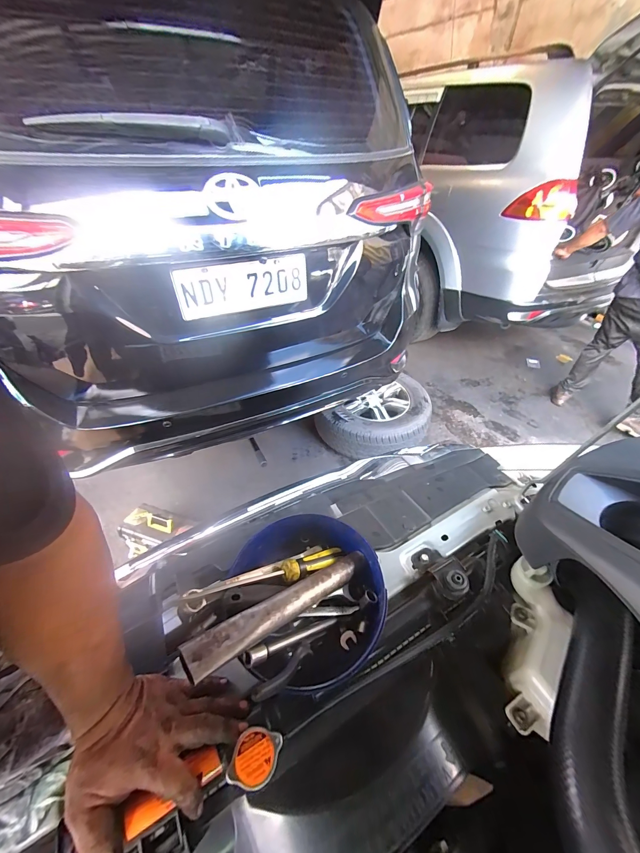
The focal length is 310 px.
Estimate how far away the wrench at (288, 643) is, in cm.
36.1
